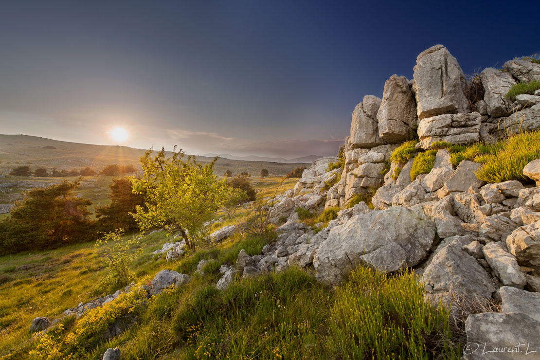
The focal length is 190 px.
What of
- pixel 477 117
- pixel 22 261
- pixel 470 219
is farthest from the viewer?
pixel 22 261

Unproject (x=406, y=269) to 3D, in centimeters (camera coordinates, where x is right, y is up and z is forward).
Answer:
(289, -189, 395)

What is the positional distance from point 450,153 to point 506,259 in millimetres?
8228

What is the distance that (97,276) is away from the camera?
15523 mm

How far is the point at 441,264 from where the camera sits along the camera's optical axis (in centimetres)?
349

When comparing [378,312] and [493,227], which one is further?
[493,227]

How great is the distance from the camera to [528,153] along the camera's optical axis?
565 cm

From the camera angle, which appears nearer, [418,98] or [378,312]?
[378,312]

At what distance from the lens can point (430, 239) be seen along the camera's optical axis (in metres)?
4.80

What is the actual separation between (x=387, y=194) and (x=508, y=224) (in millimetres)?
5740

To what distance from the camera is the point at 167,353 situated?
13.7 feet

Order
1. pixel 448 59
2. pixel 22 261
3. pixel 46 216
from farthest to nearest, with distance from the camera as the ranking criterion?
1. pixel 46 216
2. pixel 22 261
3. pixel 448 59

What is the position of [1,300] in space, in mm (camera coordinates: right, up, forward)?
(-17741, -7962, 12359)

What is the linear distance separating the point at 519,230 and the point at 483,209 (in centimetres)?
176

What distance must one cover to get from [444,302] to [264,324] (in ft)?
10.5

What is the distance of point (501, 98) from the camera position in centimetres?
1045

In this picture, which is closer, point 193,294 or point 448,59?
point 193,294

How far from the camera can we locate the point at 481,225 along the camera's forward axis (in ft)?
15.1

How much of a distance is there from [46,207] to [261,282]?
1622 inches

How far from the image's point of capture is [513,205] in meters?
4.80

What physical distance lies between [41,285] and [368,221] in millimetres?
24069

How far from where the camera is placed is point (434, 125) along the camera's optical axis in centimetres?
1086

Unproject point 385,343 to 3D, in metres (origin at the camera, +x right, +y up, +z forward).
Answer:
(1.54, -2.18, 2.50)
